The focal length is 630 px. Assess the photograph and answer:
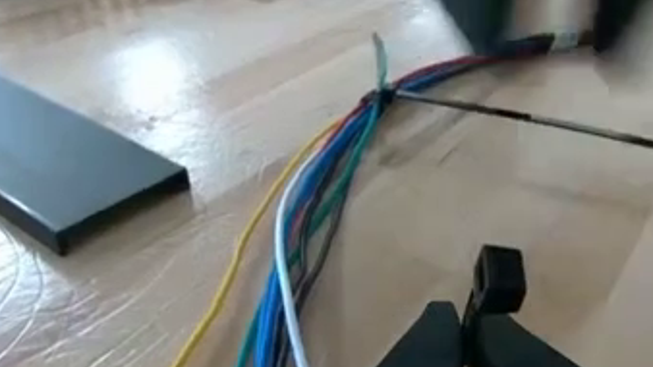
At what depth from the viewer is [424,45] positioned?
0.358 metres

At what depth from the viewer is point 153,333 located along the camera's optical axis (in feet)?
0.571

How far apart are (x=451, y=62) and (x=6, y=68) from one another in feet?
0.722

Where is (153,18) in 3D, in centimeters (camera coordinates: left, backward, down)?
(10.1, -39.3, -9.8)

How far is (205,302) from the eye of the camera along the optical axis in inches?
7.25

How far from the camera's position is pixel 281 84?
0.312 metres

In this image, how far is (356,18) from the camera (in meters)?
0.395

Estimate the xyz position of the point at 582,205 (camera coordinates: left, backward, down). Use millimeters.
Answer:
(-95, -223, 8)

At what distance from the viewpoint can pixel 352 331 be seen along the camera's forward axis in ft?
0.566

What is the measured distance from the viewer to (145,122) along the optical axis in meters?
0.278

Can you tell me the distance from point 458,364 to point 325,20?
33.6 centimetres

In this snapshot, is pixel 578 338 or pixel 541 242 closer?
pixel 578 338

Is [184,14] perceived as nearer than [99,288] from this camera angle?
No

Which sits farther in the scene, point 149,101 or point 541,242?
point 149,101

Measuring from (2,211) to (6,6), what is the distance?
234mm

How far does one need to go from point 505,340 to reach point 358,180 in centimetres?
15.6

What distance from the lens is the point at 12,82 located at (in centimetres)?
28.6
